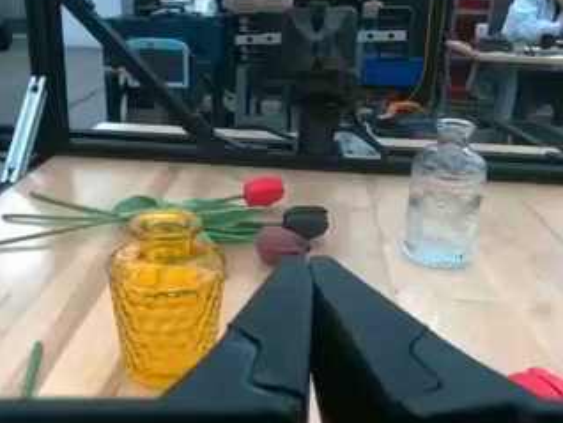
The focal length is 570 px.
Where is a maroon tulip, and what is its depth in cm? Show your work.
Position in the image: (285, 241)
Edges: (257, 246), (308, 246)
Size in pixels = 308 − 257 = 51 px
Actual size ≈ 4.5 cm
Distance = focal length × actual size / size in pixels = 570 × 4.5 / 51 = 50.3 cm
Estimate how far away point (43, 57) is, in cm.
73.1
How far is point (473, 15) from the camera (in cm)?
398.4
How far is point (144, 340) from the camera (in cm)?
33.8
